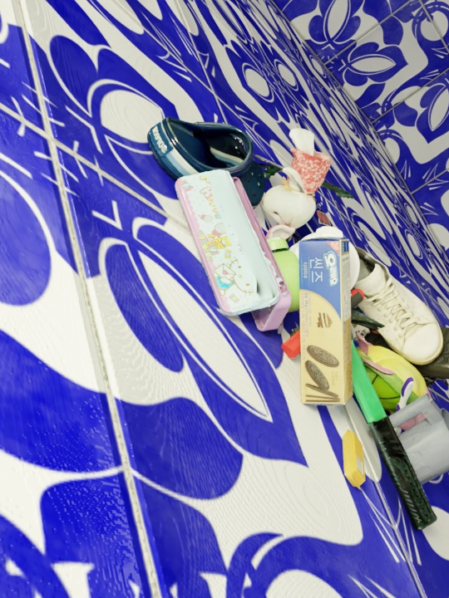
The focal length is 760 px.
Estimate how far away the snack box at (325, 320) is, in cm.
95.1
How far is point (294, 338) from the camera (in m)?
1.006
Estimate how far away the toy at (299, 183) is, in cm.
116.2
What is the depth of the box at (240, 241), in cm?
95.0
